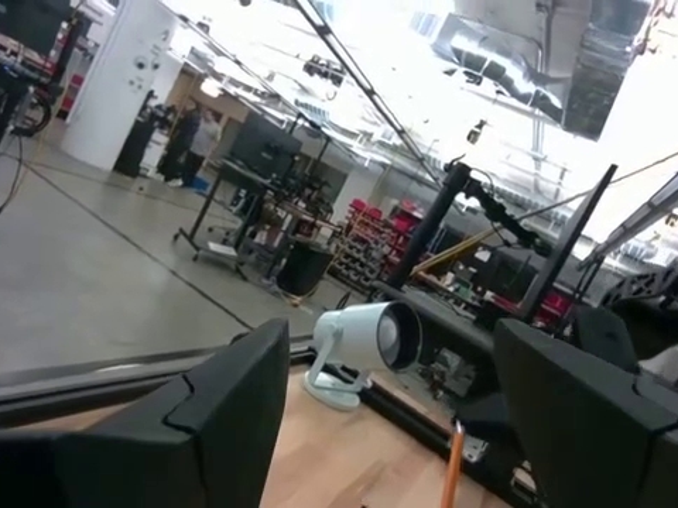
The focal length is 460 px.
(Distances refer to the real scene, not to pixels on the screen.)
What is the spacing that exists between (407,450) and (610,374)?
2.201ft

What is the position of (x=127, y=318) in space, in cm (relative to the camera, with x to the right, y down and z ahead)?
(-120.1, 36.7, 262.8)

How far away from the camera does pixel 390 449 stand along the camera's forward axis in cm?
66.0

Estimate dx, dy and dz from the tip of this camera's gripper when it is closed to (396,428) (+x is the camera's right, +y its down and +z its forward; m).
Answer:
(0.080, 0.266, 0.634)

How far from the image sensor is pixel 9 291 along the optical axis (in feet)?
7.589

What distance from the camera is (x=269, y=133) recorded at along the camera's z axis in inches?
162.40

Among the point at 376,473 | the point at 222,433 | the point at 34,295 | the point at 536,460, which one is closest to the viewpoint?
the point at 222,433

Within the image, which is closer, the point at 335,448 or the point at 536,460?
the point at 536,460

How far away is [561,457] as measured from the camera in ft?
0.253

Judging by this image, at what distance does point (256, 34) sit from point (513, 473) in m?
5.229

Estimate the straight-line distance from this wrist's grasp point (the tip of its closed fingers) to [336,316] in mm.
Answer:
639

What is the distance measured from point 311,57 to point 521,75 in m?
2.330

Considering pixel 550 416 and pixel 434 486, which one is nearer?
pixel 550 416

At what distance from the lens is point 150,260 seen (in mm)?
3687

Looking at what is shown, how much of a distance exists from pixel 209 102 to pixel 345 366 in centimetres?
514.9

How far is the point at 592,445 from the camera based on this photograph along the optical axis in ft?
0.224

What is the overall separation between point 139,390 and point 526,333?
0.474m

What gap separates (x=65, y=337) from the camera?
2.158 metres

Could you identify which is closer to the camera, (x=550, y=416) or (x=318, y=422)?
(x=550, y=416)

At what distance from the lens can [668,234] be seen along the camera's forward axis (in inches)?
162.18

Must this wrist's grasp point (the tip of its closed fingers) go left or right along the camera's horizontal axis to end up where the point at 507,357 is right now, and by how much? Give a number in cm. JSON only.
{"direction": "right", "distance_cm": 2.3}

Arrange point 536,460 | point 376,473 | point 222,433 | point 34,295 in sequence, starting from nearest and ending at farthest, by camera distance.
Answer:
point 222,433, point 536,460, point 376,473, point 34,295

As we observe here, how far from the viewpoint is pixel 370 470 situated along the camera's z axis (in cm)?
57.6

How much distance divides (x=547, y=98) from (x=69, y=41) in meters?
3.436

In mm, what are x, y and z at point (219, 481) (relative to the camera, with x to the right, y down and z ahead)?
(-17, 33, 65)

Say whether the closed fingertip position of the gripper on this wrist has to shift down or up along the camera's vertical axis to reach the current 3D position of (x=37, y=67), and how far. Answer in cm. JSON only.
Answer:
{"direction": "up", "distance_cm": 115.0}

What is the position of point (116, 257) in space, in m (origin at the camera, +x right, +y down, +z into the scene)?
(-1.638, 0.027, 3.408)
